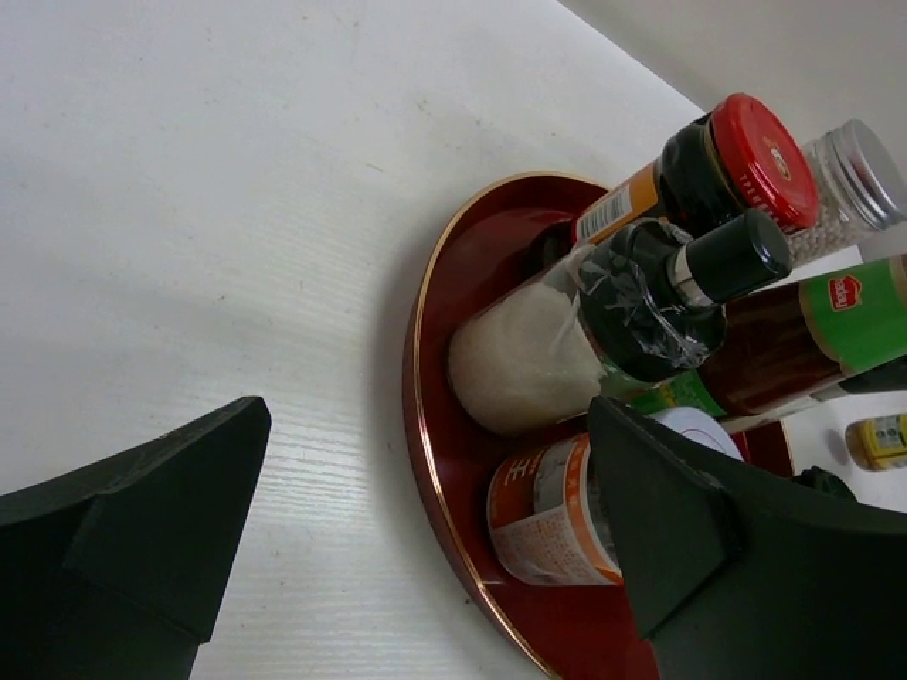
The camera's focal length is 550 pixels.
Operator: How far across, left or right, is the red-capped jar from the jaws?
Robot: Right: 12.0 cm
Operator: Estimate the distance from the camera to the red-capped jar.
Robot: 21.7 cm
